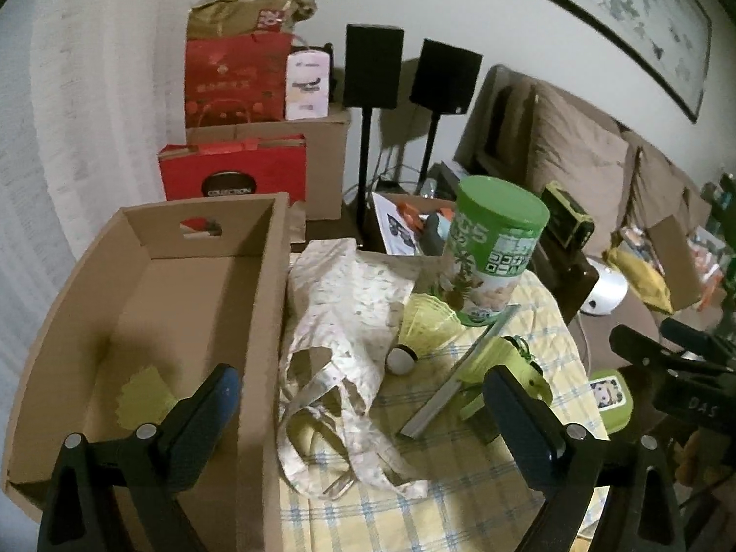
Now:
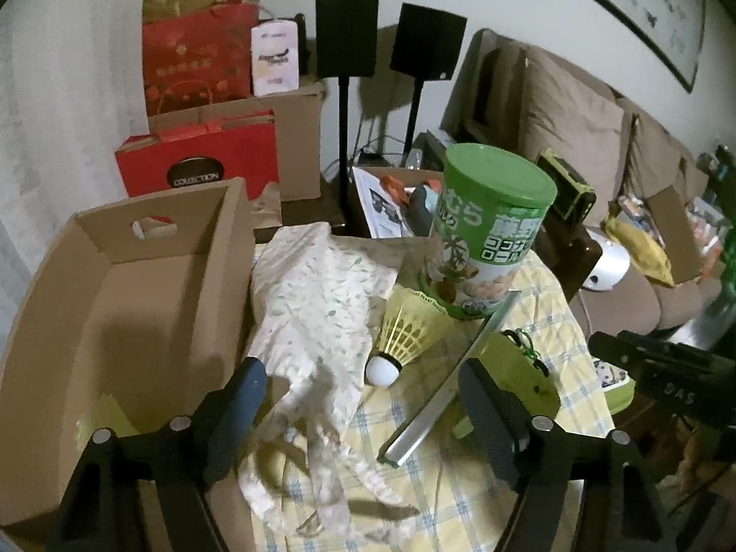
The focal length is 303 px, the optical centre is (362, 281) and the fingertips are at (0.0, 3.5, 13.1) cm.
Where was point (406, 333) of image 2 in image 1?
[421, 331]
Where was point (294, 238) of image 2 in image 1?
[325, 249]
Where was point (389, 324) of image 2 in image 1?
[407, 324]
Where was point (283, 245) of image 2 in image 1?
[315, 255]
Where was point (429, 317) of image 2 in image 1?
[440, 321]
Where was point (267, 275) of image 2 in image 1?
[305, 277]
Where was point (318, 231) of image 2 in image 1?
[347, 245]
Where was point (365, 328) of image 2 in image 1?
[386, 327]
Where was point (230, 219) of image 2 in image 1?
[280, 226]
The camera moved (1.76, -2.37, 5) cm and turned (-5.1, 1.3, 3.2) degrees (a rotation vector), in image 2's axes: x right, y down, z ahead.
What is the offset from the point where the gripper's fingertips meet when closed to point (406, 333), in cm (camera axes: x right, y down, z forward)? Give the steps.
In image 1: (421, 331)
Lens distortion: small
Corrected for the turn = (421, 331) rotated by (5.1, -1.3, -3.2) degrees = (415, 300)
Shift in y = 300 - 333 = -33 px
Pixels from centre = 300 - 281 = 19 px
Depth = (focal length * move down - pixels from centre * move ahead) / shift = (303 * (-2.37) - 19 * 5) / (-33) = (-718.11 - 95) / (-33) = -813.11 / (-33) = 24.6 cm
Right of the camera = (x - centre x) * depth / focal length = (406 - 362) * 24.6 / 303 = 3.6 cm
Down from the camera = (y - centre y) * depth / focal length = (333 - 281) * 24.6 / 303 = 4.2 cm
Offset = (right, down, depth) - fingertips = (3.6, 4.2, 24.6) - (0.0, 3.5, 13.1) = (3.6, 0.7, 11.5) cm
If I closed now, would that point be between the fingertips? no
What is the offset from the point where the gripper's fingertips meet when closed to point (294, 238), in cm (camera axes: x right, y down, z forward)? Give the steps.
In image 1: (325, 249)
Lens distortion: too large to triangulate
Estimated depth ≈ 33.6 cm
Right of the camera ≈ -7.8 cm
Down from the camera ≈ -4.9 cm
Offset = (right, down, depth) - fingertips = (-7.8, -4.9, 33.6) - (0.0, 3.5, 13.1) = (-7.8, -8.4, 20.5) cm
If I closed now, would that point be between the fingertips? no
